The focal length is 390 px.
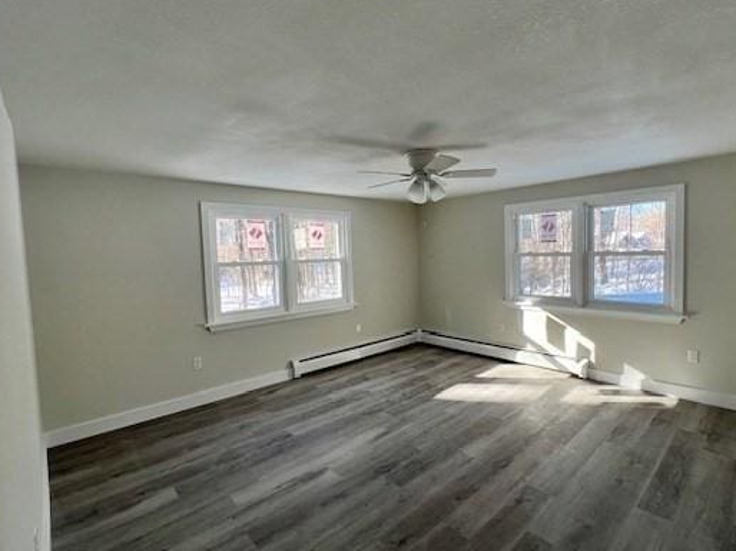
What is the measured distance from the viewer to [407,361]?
5.28 m

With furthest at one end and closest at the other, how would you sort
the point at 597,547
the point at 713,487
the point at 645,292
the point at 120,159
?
the point at 645,292
the point at 120,159
the point at 713,487
the point at 597,547

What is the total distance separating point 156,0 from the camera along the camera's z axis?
4.15 feet

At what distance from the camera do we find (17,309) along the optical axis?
200 centimetres

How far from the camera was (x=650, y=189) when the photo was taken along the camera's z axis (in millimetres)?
3620

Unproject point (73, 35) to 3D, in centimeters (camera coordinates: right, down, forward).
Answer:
(-102, -84, 146)

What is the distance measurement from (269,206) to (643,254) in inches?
160

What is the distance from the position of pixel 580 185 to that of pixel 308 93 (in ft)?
11.3

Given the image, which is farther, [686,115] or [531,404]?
[531,404]

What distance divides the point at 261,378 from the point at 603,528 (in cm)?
356

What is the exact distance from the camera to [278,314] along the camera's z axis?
4705mm

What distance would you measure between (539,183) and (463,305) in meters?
1.99

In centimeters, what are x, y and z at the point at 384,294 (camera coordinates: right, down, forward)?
(27, 28, 583)

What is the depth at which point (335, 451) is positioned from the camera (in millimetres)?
3053

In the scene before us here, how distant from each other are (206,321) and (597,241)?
14.1 ft

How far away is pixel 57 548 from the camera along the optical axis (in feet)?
7.40

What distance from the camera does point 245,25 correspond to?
140 cm

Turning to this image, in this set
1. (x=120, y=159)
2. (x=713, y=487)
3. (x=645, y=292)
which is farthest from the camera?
(x=645, y=292)

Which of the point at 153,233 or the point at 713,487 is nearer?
the point at 713,487

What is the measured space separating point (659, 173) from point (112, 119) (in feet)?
14.6

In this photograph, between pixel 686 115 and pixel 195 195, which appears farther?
pixel 195 195

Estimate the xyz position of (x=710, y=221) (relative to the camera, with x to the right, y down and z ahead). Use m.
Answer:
(3.11, -0.49, 3.29)

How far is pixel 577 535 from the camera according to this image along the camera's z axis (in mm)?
2007
